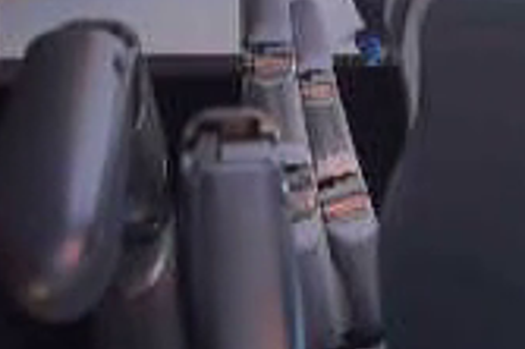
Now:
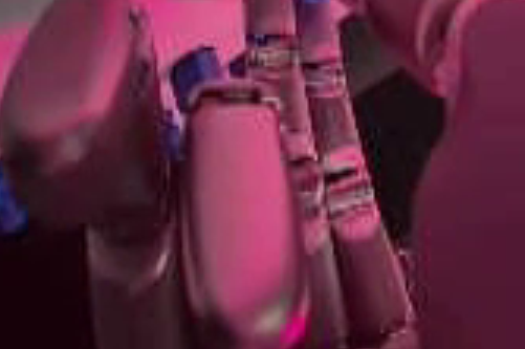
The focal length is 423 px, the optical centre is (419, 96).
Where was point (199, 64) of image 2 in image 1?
out of view
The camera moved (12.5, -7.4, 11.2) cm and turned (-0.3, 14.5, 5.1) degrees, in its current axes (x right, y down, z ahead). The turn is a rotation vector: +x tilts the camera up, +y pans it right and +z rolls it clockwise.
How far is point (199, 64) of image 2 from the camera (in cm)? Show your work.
In image 1: out of view, so can't triangulate
Depth by eye ≈ 16.3 cm
